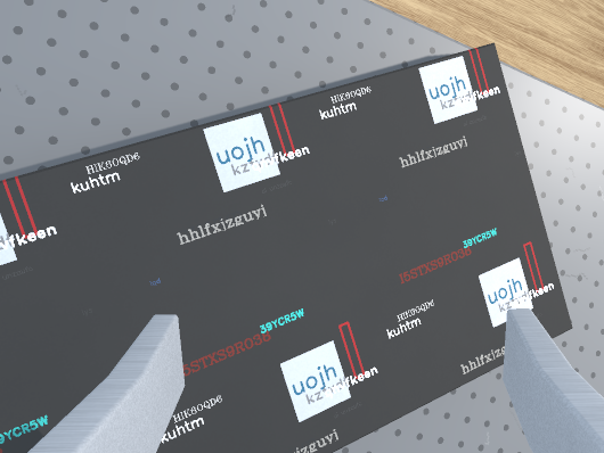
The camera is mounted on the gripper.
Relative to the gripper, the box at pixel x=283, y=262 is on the left.
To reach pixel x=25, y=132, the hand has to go left.
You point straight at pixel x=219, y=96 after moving 47 millimeters to the left and 53 millimeters up.
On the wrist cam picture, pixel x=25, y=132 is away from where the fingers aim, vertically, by 45 millimeters up.
